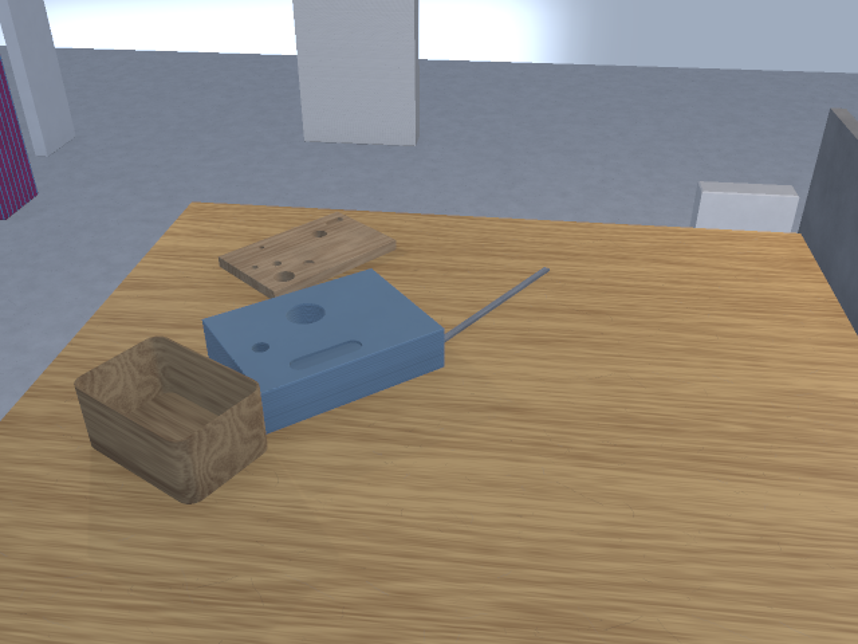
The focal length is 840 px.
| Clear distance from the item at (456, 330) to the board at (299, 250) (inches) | 7.4 |
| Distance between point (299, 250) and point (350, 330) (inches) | 10.7 |
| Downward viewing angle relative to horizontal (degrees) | 32 |
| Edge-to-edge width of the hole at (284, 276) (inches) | 1.1 |
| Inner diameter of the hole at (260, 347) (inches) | 0.7 |
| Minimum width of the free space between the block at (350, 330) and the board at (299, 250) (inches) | 2.8 |
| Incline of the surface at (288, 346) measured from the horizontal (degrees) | 0 |
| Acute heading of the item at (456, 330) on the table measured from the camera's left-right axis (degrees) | 50 |
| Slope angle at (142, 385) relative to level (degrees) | 90 |
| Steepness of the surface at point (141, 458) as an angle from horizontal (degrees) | 90 |
